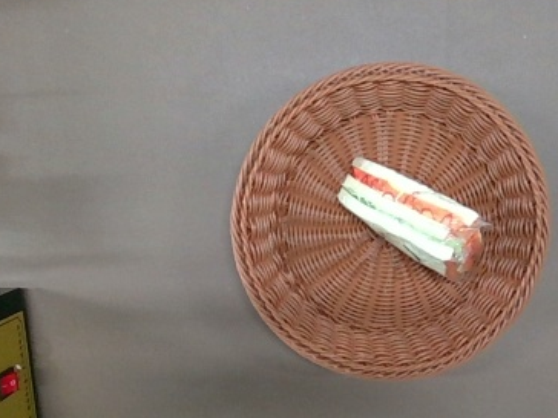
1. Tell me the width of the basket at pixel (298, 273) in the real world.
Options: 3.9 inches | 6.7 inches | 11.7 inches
11.7 inches
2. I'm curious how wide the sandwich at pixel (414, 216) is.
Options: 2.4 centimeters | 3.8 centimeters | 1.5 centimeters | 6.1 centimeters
6.1 centimeters
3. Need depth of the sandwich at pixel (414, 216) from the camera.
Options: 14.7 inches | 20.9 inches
20.9 inches
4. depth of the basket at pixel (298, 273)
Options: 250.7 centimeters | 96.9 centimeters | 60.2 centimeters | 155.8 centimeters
60.2 centimeters
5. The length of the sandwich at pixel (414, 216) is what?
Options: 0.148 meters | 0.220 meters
0.148 meters
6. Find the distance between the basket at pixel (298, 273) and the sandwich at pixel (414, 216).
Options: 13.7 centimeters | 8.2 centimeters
13.7 centimeters
